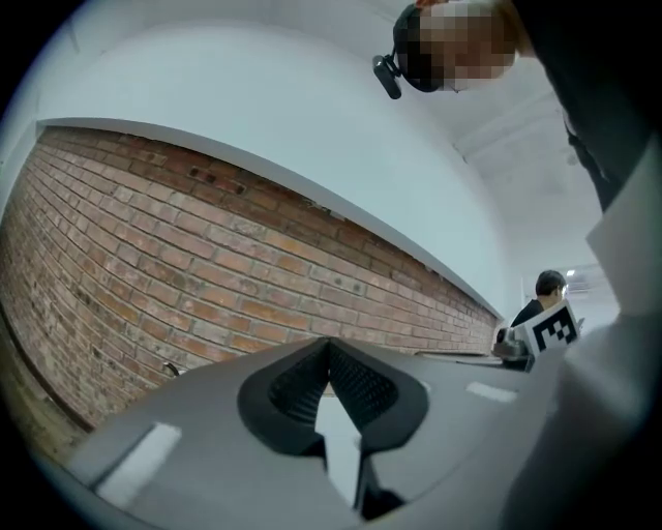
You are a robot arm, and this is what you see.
Is the spot at [387, 296] nearer the camera than the spot at [261, 358], or is it the reverse?
Answer: the spot at [261, 358]
Is the spot at [357, 251] nearer the camera than the spot at [452, 174], or is it the reverse?
Answer: the spot at [357, 251]
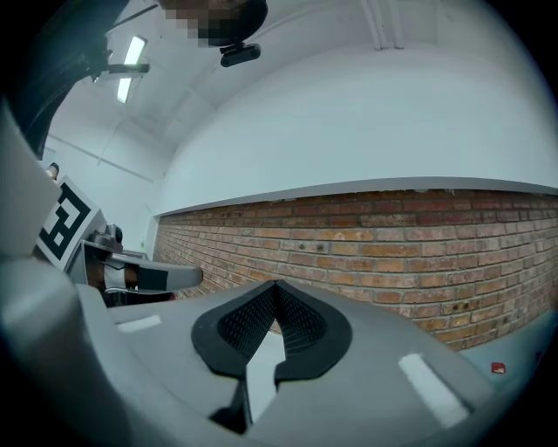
Is the spot at [370, 276] nearer the camera than the spot at [330, 226], or is it the reverse?
Answer: the spot at [370, 276]
Is the spot at [336, 254] nearer the camera than the spot at [261, 104], or is it the reverse?
Answer: the spot at [336, 254]
